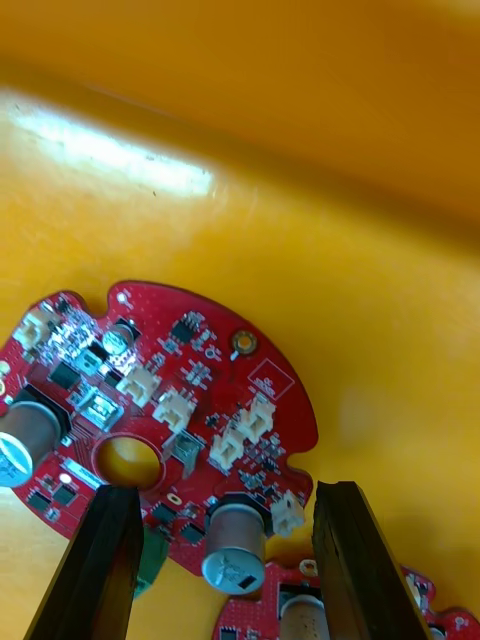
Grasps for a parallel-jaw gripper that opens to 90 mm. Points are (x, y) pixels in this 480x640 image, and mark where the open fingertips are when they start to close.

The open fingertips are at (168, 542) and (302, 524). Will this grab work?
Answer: Yes

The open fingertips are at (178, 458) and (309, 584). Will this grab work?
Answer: No

